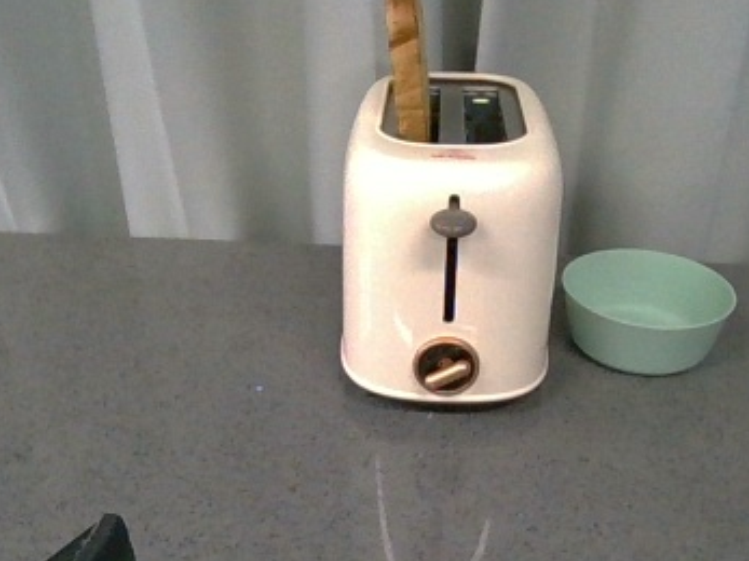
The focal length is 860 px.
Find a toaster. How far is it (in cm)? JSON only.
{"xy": [452, 216], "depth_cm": 45.5}
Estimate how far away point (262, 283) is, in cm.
71.0
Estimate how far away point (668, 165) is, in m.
0.70
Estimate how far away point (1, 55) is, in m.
0.70
